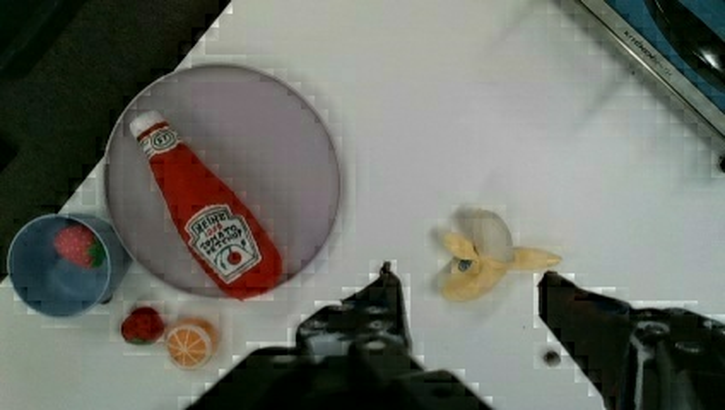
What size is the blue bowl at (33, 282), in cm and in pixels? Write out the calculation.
Physical span ≈ 10.5 cm
Edge pixels: (43, 216), (89, 308)
Span in pixels = √((89 − 43)² + (308 − 216)²) = 103 px
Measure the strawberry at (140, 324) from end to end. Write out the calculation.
Physical span ≈ 3.8 cm
Edge pixels: (131, 311), (151, 341)
Span in pixels = √((151 − 131)² + (341 − 311)²) = 36 px
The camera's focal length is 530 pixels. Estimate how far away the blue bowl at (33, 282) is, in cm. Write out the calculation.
Distance from the camera = focal length × physical span ÷ span in pixels = 530 × 10.5 ÷ 103 = 54.0 cm
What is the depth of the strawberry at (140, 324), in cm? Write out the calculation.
Distance from the camera = focal length × physical span ÷ span in pixels = 530 × 3.8 ÷ 36 = 55.9 cm
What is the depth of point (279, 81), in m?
0.57
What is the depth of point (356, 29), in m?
0.57
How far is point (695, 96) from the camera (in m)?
0.55
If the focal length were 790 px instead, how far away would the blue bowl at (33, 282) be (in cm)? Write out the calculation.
Distance from the camera = focal length × physical span ÷ span in pixels = 790 × 10.5 ÷ 103 = 80.5 cm
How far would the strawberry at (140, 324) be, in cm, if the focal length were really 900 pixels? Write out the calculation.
Distance from the camera = focal length × physical span ÷ span in pixels = 900 × 3.8 ÷ 36 = 95.0 cm
